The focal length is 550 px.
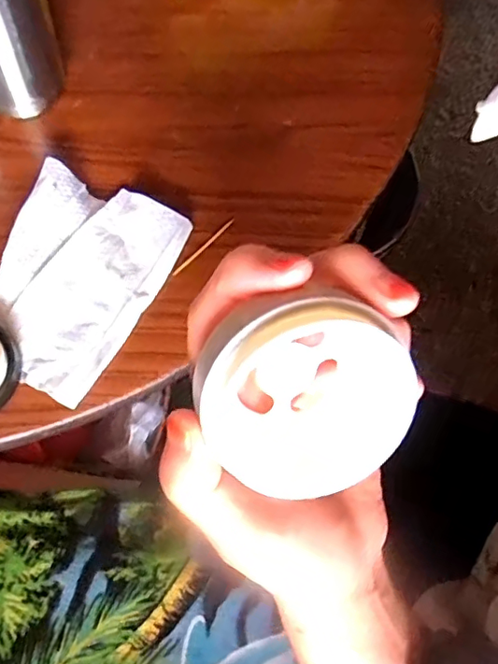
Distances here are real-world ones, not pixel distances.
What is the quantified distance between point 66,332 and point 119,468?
1.209ft

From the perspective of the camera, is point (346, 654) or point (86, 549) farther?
point (86, 549)

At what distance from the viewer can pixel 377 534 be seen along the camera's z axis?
0.745 feet

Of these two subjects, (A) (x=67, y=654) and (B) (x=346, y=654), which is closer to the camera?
(B) (x=346, y=654)

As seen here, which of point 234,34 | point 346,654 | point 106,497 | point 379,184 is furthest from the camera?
point 106,497

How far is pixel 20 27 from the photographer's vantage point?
0.360 metres

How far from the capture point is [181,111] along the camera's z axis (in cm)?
41.7

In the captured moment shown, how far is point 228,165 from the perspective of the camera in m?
0.400

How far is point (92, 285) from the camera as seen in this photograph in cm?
35.4

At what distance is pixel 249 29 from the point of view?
0.459m

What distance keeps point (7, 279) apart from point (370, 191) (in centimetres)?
25.6

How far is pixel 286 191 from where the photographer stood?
39.9cm

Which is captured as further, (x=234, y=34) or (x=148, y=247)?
(x=234, y=34)

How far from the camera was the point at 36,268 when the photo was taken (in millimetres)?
352

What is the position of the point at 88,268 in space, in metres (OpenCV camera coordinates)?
(-0.106, -0.040, 0.357)

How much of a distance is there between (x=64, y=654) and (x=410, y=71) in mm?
609

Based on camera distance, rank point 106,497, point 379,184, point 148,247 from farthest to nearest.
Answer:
point 106,497
point 379,184
point 148,247

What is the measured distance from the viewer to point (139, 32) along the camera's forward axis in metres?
0.444

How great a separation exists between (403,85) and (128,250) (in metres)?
0.258

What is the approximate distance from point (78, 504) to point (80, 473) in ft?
0.266

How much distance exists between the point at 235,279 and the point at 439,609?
38.4cm

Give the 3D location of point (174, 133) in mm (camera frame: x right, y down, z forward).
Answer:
(-56, -142, 410)

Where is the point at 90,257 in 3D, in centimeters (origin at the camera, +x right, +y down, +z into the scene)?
(-10.6, -4.8, 36.0)
